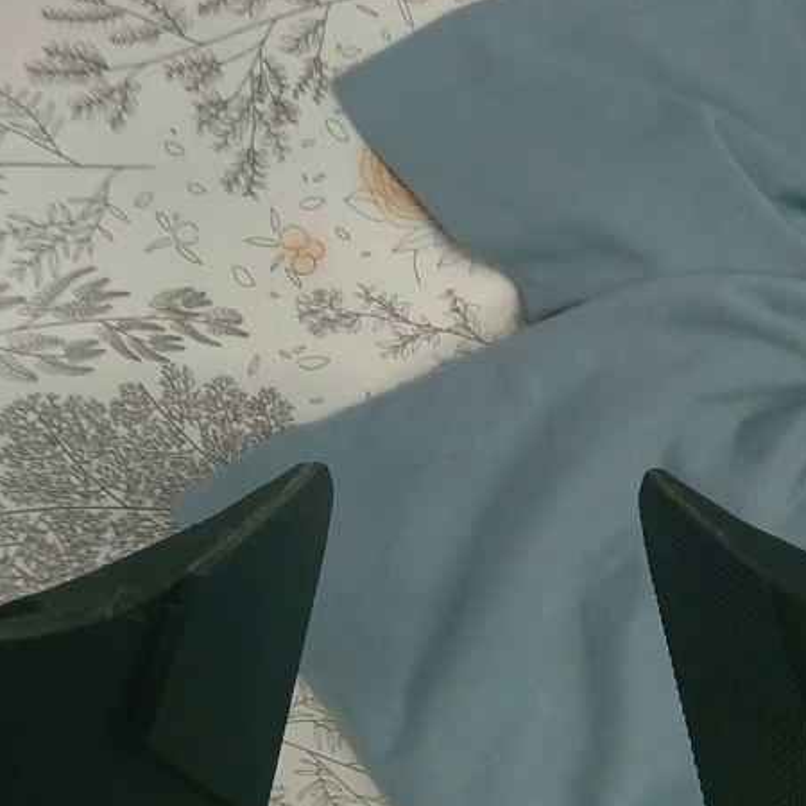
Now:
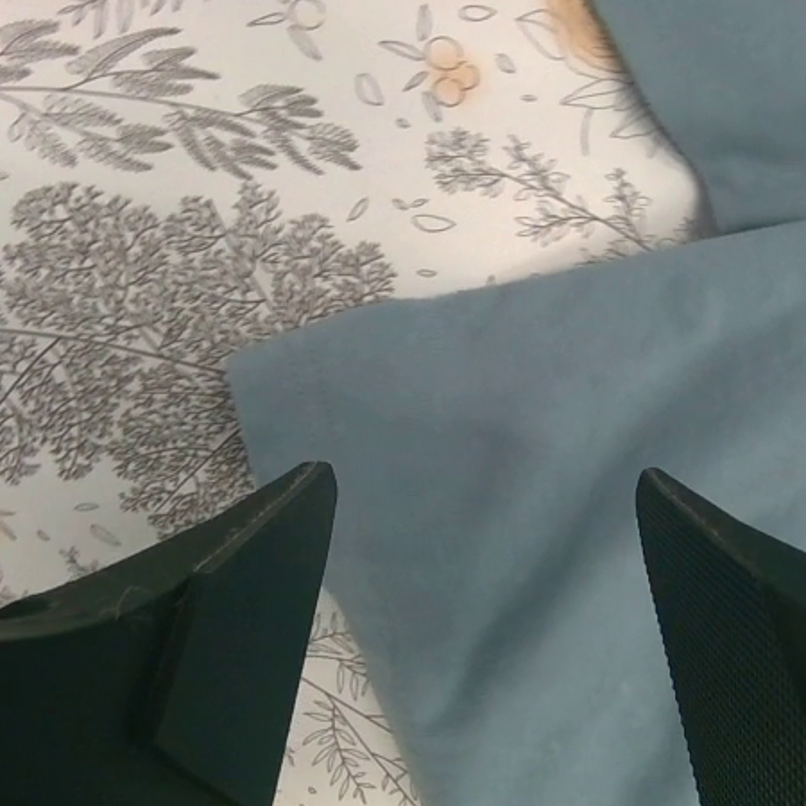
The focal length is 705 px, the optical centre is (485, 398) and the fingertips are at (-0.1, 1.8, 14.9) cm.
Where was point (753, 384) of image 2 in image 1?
[571, 436]
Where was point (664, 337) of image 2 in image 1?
[502, 413]
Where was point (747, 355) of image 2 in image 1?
[565, 414]
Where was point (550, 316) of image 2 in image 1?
[414, 413]
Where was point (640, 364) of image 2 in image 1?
[488, 438]
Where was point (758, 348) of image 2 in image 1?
[571, 407]
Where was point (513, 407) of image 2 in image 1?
[397, 492]
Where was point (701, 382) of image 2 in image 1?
[539, 440]
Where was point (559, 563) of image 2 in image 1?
[462, 604]
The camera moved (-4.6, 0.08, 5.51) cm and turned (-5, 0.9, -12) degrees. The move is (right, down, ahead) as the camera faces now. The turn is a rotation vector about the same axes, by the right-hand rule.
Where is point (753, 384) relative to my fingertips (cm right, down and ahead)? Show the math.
Same point in image 1: (571, 436)
Lens distortion: small
With the camera's turn undone = (571, 436) rotated by (5, -0.9, 12) degrees = (556, 391)
Shift in x = 556 − 753 = -197 px
Pixels from centre = 556 − 485 = 71 px
Depth = (focal length × move right − pixels from centre × move ahead) / shift = (705 × (-4.6) − 71 × 5.51) / (-197) = (-3243 − 391.21) / (-197) = -3634.21 / (-197) = 18.4 cm
Right of the camera = (x − centre x) × depth / focal length = (753 − 485) × 18.4 / 705 = 7.0 cm
Down from the camera = (y − centre y) × depth / focal length = (384 − 398) × 18.4 / 705 = -0.4 cm
From the fingertips = (right, down, depth) − fingertips = (7.0, -0.4, 18.4) − (-0.1, 1.8, 14.9) = (7.1, -2.2, 3.5) cm
Between the fingers? no
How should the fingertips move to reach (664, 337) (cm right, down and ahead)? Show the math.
Same point in image 1: (502, 413)
Lens distortion: small
With the camera's turn undone = (502, 413) rotated by (5, -0.9, 12) degrees = (494, 354)
Shift in x = 494 − 664 = -170 px
Pixels from centre = 494 − 485 = 9 px
Depth = (focal length × move right − pixels from centre × move ahead) / shift = (705 × (-4.6) − 9 × 5.51) / (-170) = (-3243 − 49.59) / (-170) = -3292.59 / (-170) = 19.4 cm
Right of the camera = (x − centre x) × depth / focal length = (664 − 485) × 19.4 / 705 = 4.9 cm
Down from the camera = (y − centre y) × depth / focal length = (337 − 398) × 19.4 / 705 = -1.7 cm
From the fingertips = (right, down, depth) − fingertips = (4.9, -1.7, 19.4) − (-0.1, 1.8, 14.9) = (5.0, -3.5, 4.5) cm
Between the fingers? no
